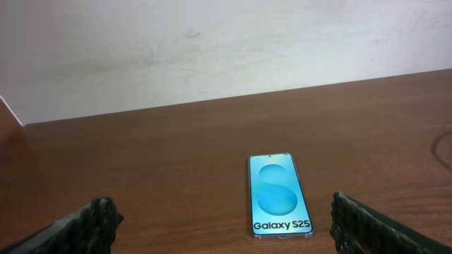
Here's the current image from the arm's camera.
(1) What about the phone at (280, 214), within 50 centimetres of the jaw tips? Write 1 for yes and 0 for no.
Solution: 1
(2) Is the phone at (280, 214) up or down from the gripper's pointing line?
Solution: down
